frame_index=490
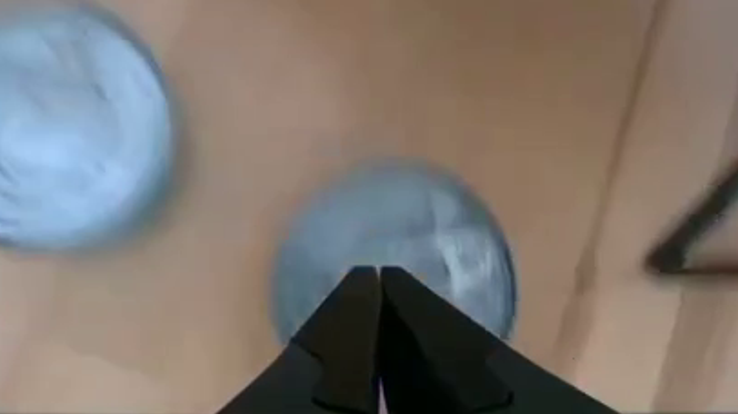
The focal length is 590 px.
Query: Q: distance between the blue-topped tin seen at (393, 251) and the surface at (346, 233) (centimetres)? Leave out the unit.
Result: 2.0
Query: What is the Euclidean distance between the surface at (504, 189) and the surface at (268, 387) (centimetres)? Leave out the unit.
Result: 19.7
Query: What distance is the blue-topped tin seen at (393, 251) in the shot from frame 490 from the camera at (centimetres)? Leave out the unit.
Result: 23.0
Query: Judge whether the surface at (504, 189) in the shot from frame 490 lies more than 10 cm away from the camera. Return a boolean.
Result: True
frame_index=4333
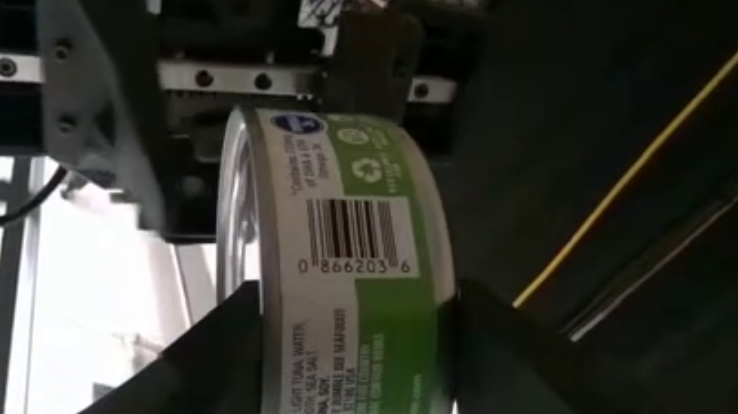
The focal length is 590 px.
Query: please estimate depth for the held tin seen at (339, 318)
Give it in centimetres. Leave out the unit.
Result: 9.0
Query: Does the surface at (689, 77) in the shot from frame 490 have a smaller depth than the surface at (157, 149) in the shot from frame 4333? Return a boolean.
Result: False
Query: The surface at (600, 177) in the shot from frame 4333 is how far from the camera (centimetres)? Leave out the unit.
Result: 164.5
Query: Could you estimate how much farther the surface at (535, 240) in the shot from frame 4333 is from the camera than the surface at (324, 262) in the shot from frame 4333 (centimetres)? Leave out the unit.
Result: 158.8
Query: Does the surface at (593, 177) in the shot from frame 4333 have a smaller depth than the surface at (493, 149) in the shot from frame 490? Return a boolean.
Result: False
